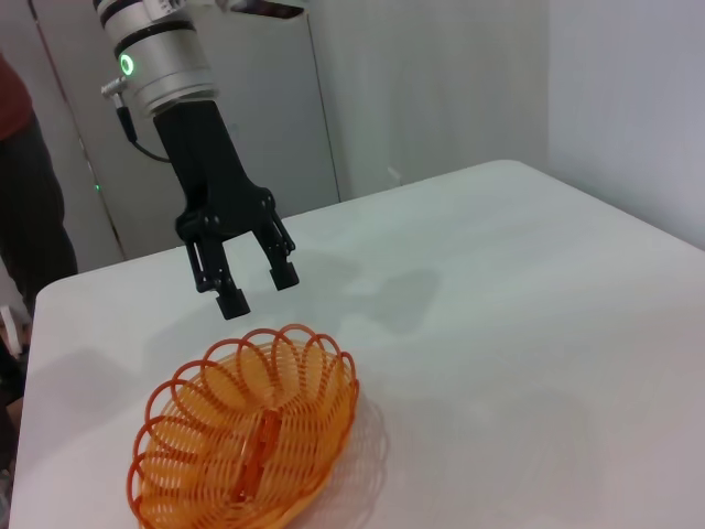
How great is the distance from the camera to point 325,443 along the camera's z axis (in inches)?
17.32

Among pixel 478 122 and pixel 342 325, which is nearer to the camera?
pixel 342 325

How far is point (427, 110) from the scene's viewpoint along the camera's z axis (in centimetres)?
138.1

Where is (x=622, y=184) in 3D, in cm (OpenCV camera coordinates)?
(29.0, -9.0, 74.2)

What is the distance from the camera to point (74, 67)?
175.1cm

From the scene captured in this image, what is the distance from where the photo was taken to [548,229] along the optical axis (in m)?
0.712

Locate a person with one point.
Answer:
(28, 187)

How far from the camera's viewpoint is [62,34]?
1.704 meters

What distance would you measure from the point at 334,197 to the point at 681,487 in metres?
1.919

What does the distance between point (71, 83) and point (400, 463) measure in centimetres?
165.3

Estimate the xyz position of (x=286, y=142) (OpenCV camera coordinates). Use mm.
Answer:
(-231, -393, 2117)

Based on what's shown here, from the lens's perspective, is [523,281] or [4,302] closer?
[523,281]

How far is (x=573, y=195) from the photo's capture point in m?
0.779

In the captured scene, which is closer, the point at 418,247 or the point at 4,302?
the point at 418,247

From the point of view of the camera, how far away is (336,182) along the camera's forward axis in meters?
2.231

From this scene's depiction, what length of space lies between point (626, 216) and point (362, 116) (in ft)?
3.764

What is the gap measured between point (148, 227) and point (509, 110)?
1.318 metres

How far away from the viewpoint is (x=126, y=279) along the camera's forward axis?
724 mm
